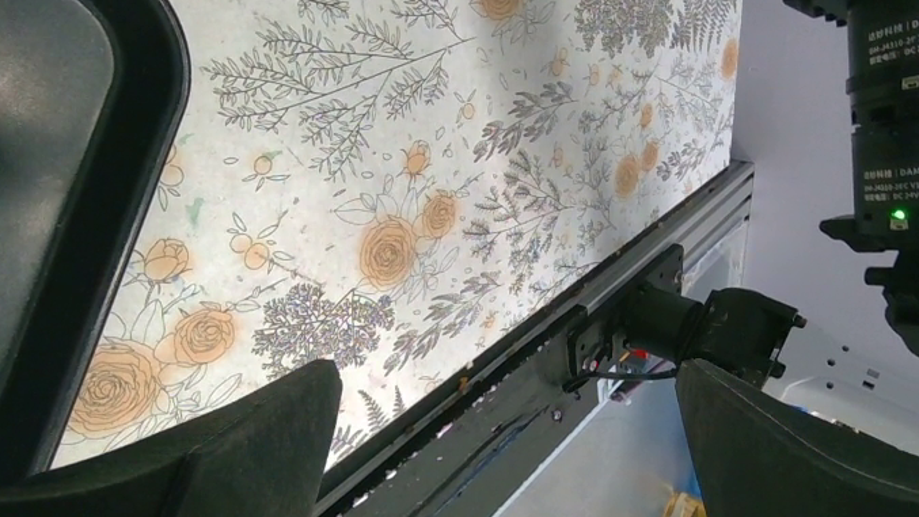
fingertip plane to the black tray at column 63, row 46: 108 mm
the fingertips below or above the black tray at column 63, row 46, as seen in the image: below
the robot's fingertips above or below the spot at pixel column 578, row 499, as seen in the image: above
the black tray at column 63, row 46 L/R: left
